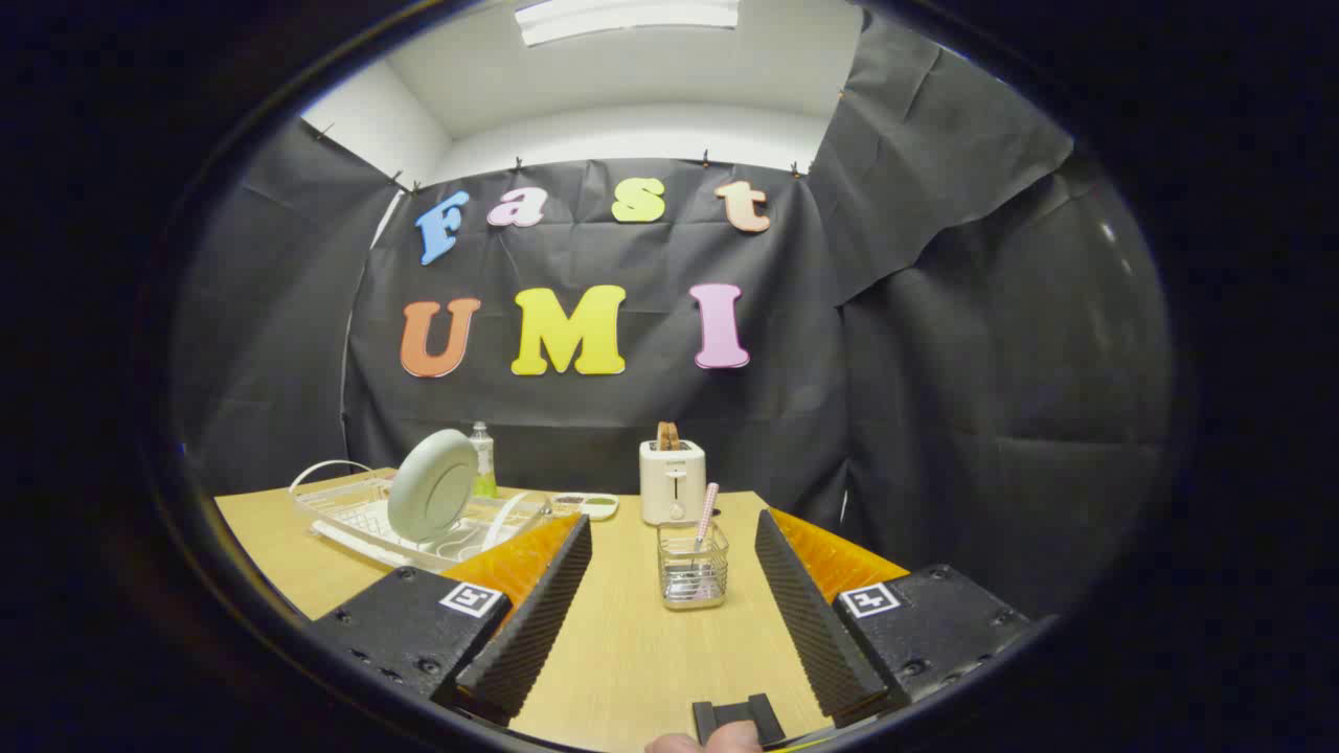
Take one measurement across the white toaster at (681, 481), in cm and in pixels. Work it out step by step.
Physical size ≈ 12.1 cm
Opposite edges: (640, 483), (706, 480)
Apparent size = sqrt((706 - 640)^2 + (483 - 480)^2) = 66 px
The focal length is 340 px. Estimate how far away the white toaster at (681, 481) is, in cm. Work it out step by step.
Depth = focal length * physical size / apparent size = 340 * 12.1 / 66 = 62.3 cm
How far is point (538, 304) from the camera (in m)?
0.958
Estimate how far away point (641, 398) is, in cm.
96.7
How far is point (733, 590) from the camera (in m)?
0.324
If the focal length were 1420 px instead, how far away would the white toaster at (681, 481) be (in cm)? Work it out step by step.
Depth = focal length * physical size / apparent size = 1420 * 12.1 / 66 = 260.3 cm
